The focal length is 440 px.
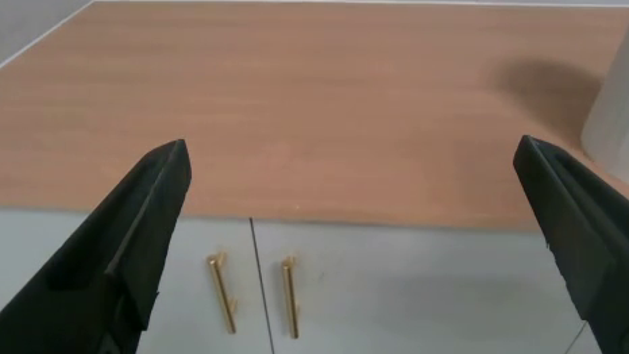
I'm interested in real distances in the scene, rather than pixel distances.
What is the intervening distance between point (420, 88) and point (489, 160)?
16.6 cm

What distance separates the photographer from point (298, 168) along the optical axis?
46.0 cm

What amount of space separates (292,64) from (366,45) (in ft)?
0.442

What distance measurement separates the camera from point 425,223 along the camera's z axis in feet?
1.346

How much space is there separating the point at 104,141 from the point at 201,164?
0.128m

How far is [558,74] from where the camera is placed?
62.2 centimetres

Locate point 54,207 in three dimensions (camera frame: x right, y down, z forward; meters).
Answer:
(-0.251, 0.029, 0.429)

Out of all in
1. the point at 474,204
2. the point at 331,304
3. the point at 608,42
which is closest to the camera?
the point at 474,204

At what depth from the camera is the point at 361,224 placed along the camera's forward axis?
42.7 centimetres

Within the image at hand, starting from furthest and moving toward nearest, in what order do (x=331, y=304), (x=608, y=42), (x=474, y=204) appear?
1. (x=608, y=42)
2. (x=331, y=304)
3. (x=474, y=204)

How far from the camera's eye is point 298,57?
2.201ft

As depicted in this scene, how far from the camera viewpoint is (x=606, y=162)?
17.72 inches

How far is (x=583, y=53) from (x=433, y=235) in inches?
18.55

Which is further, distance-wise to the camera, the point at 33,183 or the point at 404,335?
the point at 404,335

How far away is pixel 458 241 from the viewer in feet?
1.417

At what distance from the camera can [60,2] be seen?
31.39 inches

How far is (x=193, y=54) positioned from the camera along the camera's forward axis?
683 mm

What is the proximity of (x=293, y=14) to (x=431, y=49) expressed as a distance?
27.6 cm

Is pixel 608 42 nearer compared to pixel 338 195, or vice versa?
pixel 338 195

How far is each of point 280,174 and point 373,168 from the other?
0.097 m

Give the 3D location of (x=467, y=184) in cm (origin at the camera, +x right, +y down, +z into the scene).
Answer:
(15.3, 0.7, 43.6)

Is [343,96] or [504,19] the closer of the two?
[343,96]

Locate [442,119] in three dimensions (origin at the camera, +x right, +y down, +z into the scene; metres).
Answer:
(0.155, -0.070, 0.529)
